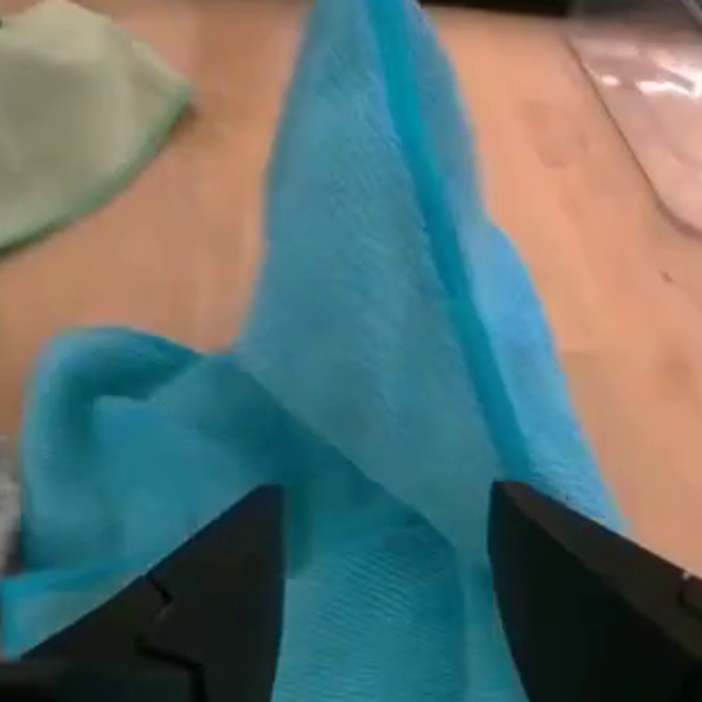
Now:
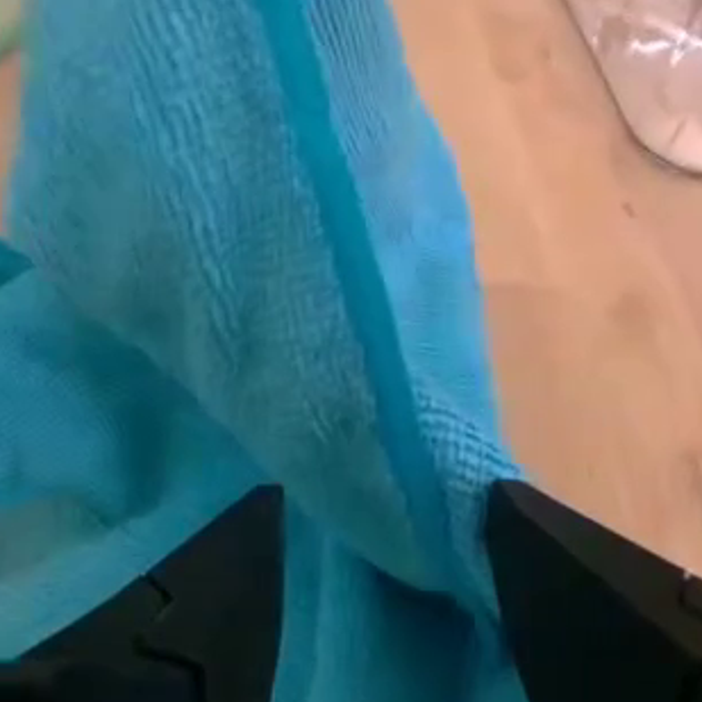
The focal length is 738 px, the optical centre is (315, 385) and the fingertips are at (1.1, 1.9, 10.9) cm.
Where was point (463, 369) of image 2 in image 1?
[555, 421]
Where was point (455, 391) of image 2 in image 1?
[553, 440]
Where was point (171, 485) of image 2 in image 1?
[320, 541]
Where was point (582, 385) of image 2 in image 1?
[640, 436]
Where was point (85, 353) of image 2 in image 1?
[239, 427]
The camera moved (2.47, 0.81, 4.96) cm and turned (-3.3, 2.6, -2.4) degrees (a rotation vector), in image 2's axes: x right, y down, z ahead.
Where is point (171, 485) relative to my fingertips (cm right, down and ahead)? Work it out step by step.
In image 1: (320, 541)
Lens distortion: small
Without the rotation = (320, 541) rotated by (3.3, -2.6, 2.4) degrees = (281, 497)
Parallax in x = 281 - 171 = 110 px
Pixels from centre = 281 - 315 = -34 px
Depth = (focal length · move right - pixels from centre · move ahead) / parallax = (738 · 2.47 - (-34) · 4.96) / 110 = (1822.86 - (-168.64)) / 110 = 1991.5 / 110 = 18.1 cm
Right of the camera = (x - centre x) · depth / focal length = (171 - 315) · 18.1 / 738 = -3.5 cm
Down from the camera = (y - centre y) · depth / focal length = (485 - 385) · 18.1 / 738 = 2.5 cm
From the fingertips = (right, down, depth) - fingertips = (-3.5, 2.5, 18.1) - (1.1, 1.9, 10.9) = (-4.6, 0.6, 7.2) cm
Is that point where the fingertips would close? no
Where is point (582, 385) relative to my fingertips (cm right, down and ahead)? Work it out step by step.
In image 1: (640, 436)
Lens distortion: small
Without the rotation = (640, 436) rotated by (3.3, -2.6, 2.4) degrees = (598, 405)
Parallax in y = 405 - 385 = 20 px
Pixels from centre = 405 - 385 = 20 px
Depth = (focal length · move down - pixels from centre · move ahead) / parallax = (738 · 0.81 - 20 · 4.96) / 20 = (597.78 - 99.2) / 20 = 498.58 / 20 = 24.9 cm
Right of the camera = (x - centre x) · depth / focal length = (582 - 315) · 24.9 / 738 = 9.0 cm
Down from the camera = (y - centre y) · depth / focal length = (385 - 385) · 24.9 / 738 = 0.0 cm
From the fingertips = (right, down, depth) - fingertips = (9.0, 0.0, 24.9) - (1.1, 1.9, 10.9) = (7.9, -1.9, 14.0) cm
Is that point where the fingertips would close? no
